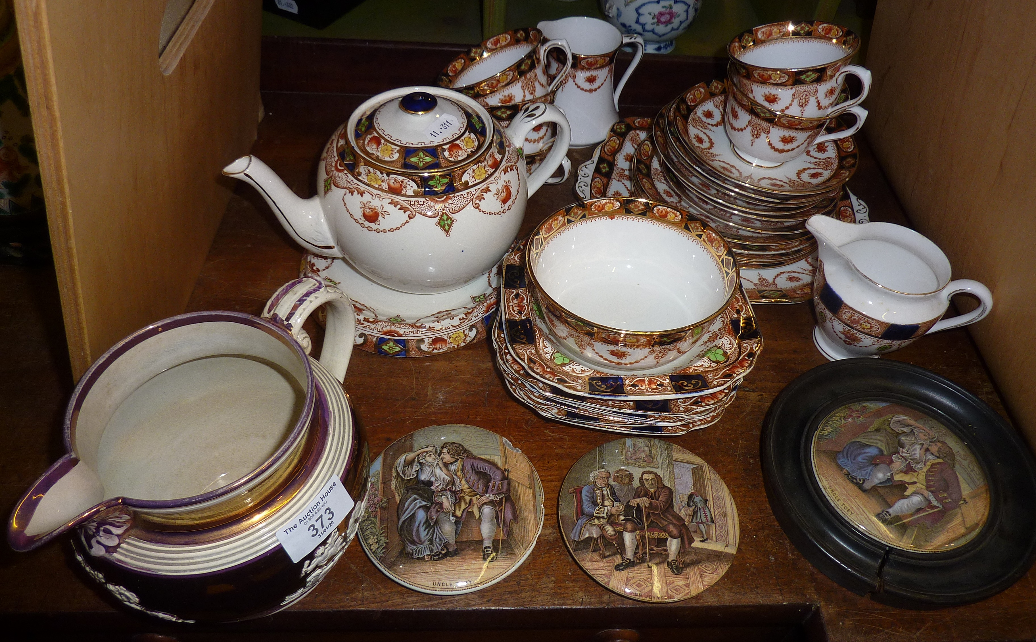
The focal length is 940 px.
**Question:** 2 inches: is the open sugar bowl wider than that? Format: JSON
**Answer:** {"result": true}

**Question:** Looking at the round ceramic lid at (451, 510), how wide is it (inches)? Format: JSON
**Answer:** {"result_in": 4.2}

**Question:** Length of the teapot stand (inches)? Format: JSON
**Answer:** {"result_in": 5.6}

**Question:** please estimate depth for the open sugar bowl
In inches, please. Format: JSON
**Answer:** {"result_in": 25.8}

